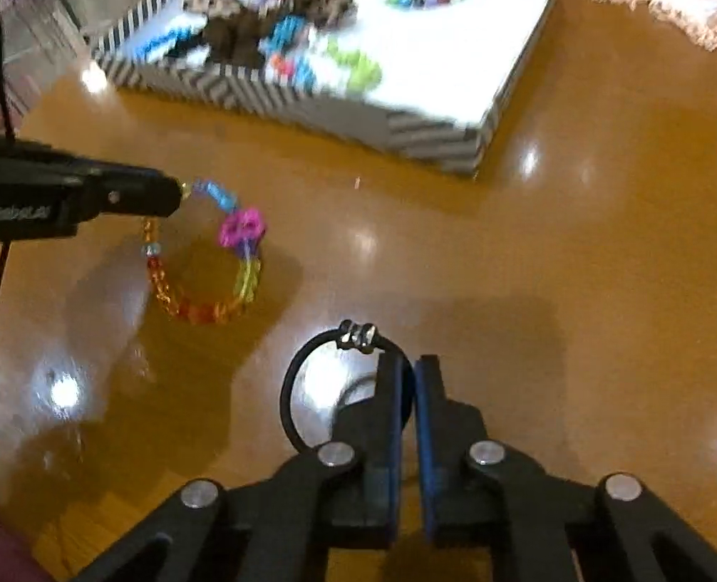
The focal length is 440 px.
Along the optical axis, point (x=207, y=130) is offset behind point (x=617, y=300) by 9 cm.
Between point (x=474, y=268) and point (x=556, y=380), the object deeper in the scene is point (x=474, y=268).
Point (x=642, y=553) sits 5 cm from the camera.
